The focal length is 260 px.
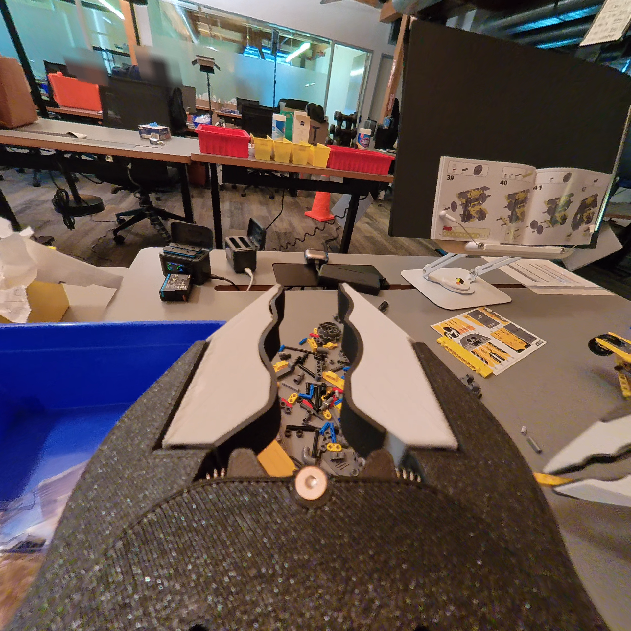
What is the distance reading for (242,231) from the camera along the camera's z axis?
2.64 metres

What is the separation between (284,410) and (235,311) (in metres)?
0.20

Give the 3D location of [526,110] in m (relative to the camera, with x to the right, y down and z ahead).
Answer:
(0.340, -0.329, 0.426)

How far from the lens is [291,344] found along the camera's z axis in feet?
1.30

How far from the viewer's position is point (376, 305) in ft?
1.71

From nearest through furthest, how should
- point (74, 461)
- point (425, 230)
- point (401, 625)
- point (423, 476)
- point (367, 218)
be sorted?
point (401, 625) → point (423, 476) → point (74, 461) → point (425, 230) → point (367, 218)

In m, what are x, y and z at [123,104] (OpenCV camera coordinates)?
(-1.421, -1.559, 1.958)

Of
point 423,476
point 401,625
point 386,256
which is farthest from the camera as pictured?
point 386,256

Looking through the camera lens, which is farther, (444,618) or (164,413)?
(164,413)

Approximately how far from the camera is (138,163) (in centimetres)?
136.2

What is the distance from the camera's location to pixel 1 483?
0.701 ft

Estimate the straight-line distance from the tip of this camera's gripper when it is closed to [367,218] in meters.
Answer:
3.83

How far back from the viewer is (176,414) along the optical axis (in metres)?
0.07

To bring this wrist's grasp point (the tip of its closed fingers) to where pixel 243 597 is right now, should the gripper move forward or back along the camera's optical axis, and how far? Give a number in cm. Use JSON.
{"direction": "back", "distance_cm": 11.4}

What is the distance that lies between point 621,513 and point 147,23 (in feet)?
24.95

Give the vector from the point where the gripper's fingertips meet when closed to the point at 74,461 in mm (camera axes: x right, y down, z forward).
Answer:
(-213, 144, 81)

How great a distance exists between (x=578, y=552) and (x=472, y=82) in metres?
0.58

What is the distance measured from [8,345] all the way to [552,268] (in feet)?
3.93

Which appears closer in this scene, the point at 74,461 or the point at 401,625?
the point at 401,625

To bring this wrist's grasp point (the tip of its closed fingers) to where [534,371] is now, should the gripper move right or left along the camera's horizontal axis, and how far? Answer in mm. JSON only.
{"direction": "right", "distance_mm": 355}

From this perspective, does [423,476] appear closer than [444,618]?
No

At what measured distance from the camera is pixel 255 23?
5.00 m

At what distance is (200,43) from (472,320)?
283.84 inches

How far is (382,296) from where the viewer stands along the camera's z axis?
55.5 cm

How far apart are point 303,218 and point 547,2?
548.1cm

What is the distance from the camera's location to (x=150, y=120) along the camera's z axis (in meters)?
2.02

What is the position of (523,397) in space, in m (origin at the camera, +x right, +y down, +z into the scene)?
(0.298, 0.117, 0.380)
